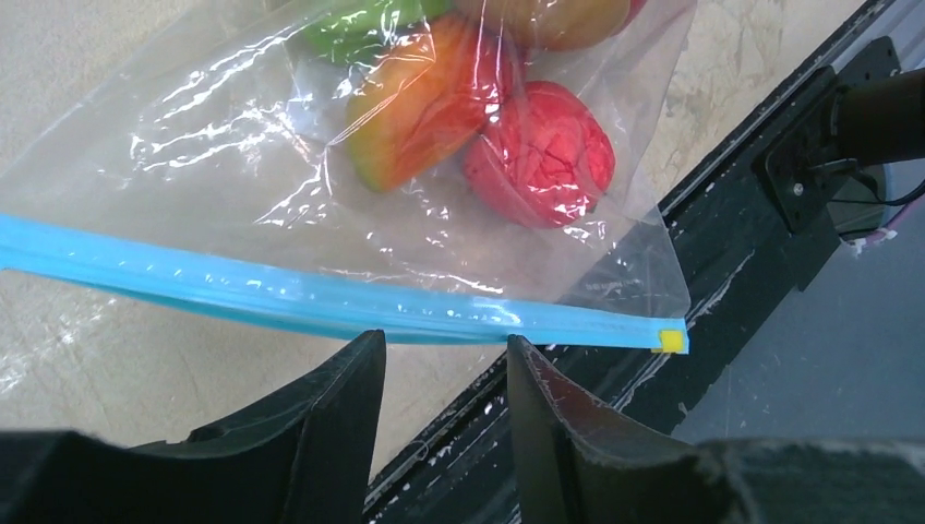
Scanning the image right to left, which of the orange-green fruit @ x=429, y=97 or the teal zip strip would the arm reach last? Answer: The teal zip strip.
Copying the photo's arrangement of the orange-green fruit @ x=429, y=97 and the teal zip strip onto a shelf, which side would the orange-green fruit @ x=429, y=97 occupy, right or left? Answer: Right.
